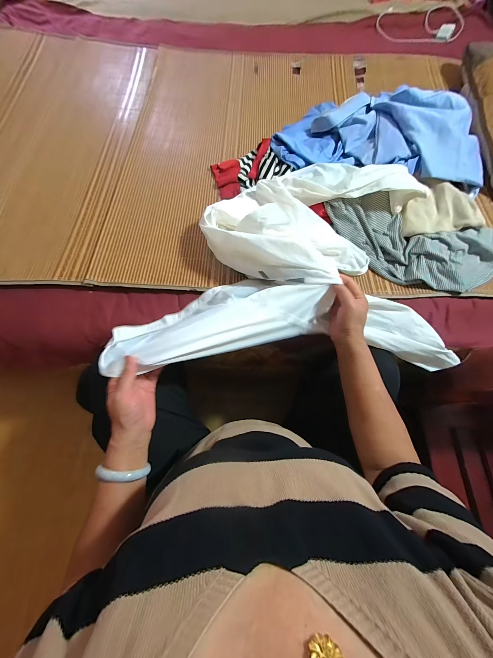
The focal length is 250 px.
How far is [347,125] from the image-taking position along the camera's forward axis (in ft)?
2.07

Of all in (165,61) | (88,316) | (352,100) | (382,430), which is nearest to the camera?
(382,430)

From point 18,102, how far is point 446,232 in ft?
3.83

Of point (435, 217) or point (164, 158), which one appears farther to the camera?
point (164, 158)

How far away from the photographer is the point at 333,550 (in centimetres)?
20.2

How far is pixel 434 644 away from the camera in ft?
0.50

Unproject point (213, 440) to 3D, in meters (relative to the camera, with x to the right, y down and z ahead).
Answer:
(-0.056, 0.185, 0.412)

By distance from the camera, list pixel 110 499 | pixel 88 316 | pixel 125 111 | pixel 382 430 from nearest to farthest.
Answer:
pixel 110 499 < pixel 382 430 < pixel 88 316 < pixel 125 111

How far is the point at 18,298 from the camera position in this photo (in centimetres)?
47.7

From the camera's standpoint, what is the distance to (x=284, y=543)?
8.08 inches

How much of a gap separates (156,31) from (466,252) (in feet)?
4.10

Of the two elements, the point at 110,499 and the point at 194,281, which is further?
the point at 194,281

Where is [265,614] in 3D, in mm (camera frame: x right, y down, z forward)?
(12, 184, 161)

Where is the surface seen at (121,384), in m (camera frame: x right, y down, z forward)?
(-0.184, 0.081, 0.361)

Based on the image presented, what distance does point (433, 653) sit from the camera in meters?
0.15

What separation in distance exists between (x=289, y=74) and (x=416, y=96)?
0.46 m

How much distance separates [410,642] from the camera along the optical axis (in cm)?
15.2

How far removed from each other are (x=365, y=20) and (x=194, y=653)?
168.6 centimetres

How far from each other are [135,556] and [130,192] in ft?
2.28

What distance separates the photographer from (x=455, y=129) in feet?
1.85

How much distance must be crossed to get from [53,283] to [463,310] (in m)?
0.85

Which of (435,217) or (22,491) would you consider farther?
(22,491)

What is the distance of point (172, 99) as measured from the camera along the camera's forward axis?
75.3 centimetres
